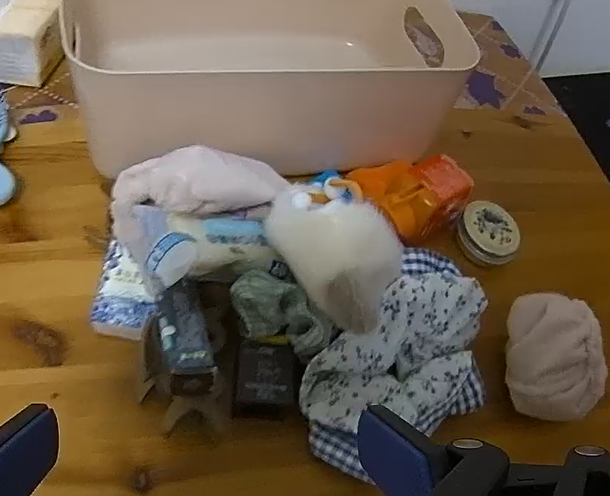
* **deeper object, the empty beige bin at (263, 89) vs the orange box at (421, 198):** the orange box
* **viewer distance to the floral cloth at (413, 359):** 341 mm
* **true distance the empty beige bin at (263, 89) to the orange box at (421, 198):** 135 mm
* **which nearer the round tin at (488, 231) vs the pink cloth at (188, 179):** the pink cloth
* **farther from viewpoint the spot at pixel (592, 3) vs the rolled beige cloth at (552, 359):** the spot at pixel (592, 3)
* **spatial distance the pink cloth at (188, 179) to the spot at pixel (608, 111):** 710 mm
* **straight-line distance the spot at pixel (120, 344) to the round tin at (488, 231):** 287 mm
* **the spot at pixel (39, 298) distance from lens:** 338 mm
